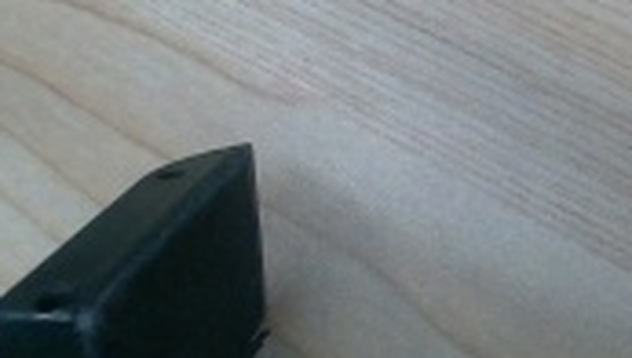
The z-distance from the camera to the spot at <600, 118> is 4.2 in.
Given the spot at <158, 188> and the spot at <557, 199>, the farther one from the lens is the spot at <557, 199>.
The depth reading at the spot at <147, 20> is 5.2 in.
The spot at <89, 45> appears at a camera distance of 5.2 in.
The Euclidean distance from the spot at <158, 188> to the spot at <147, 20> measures 2.3 in.
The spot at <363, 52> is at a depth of 4.7 in.
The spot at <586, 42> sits 4.5 in from the camera.
